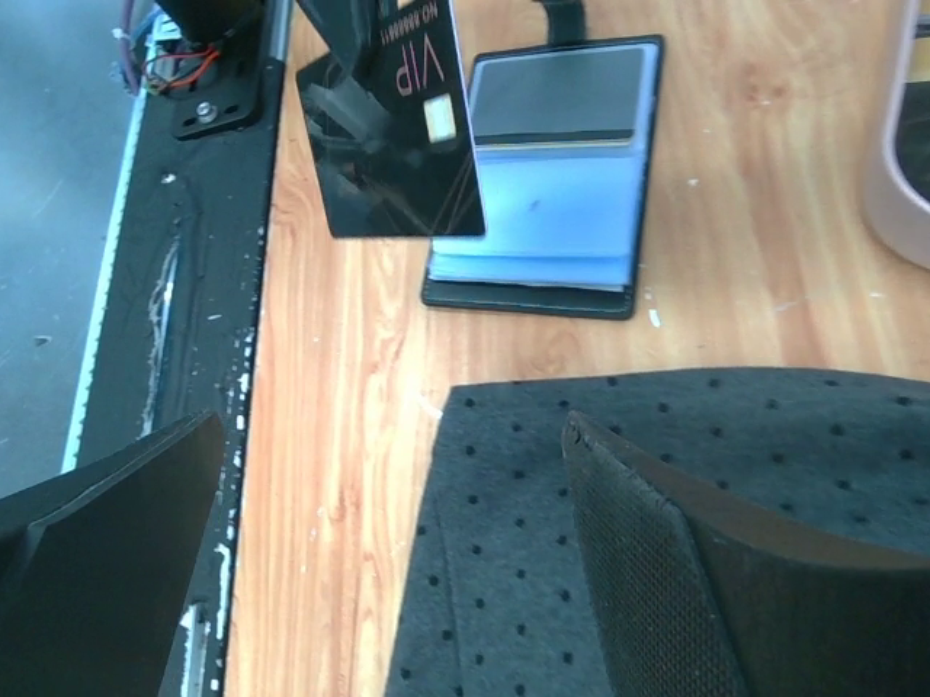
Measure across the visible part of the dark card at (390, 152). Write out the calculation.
Physical span ≈ 5.0 cm
Endpoints: (375, 46), (403, 236)
Apparent span = √((403 - 375)² + (236 - 46)²) = 192 px
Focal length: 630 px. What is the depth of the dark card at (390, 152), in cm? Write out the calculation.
Depth = focal length · physical span / apparent span = 630 · 5.0 / 192 = 16.4 cm
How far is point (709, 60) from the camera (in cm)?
31.1
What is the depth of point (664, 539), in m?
0.088
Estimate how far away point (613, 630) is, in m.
0.111
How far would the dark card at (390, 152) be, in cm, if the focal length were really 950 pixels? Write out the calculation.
Depth = focal length · physical span / apparent span = 950 · 5.0 / 192 = 24.7 cm
